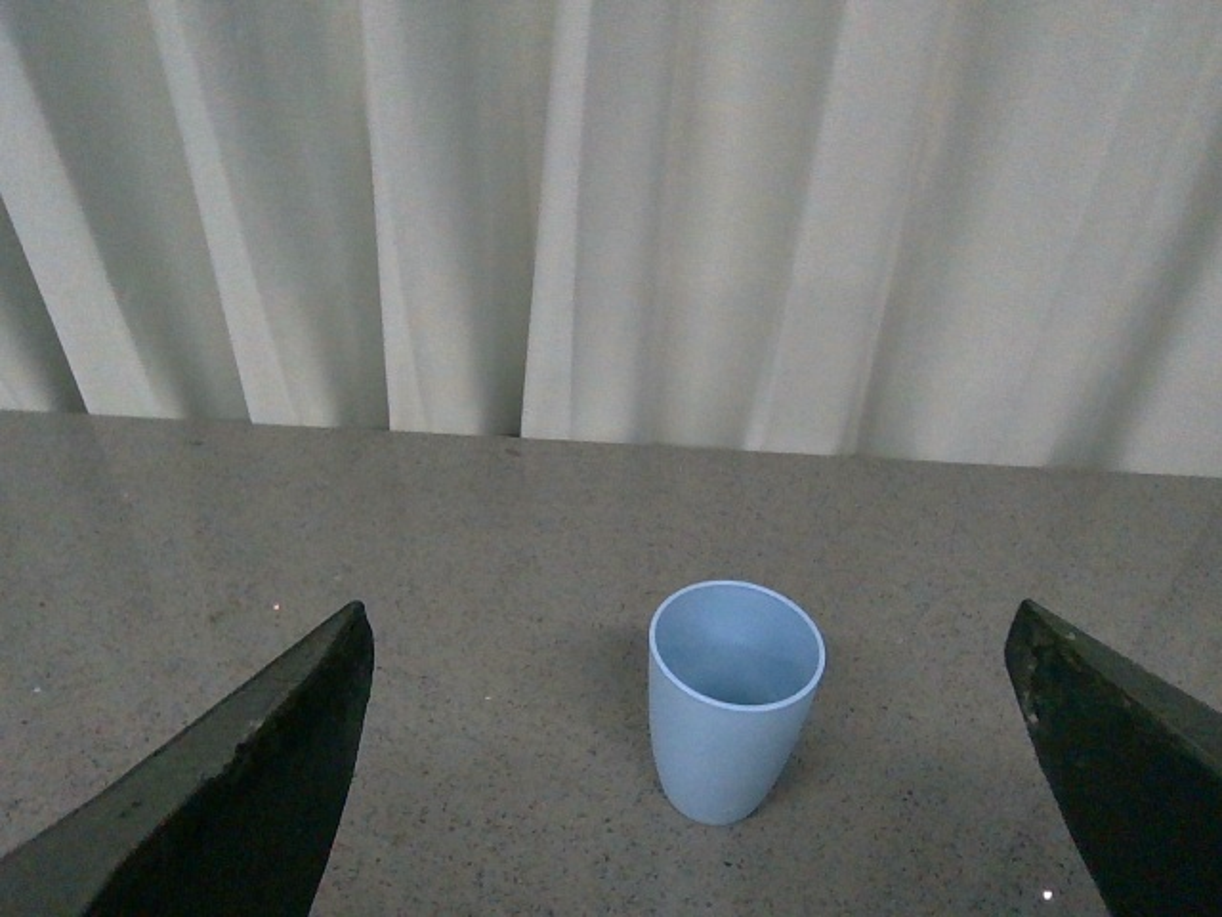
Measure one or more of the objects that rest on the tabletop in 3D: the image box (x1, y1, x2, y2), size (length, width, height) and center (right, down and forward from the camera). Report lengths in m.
1. light blue cup: [649, 581, 825, 825]; [0.079, 0.078, 0.103]; [0.057, 0.126, 0.370] m

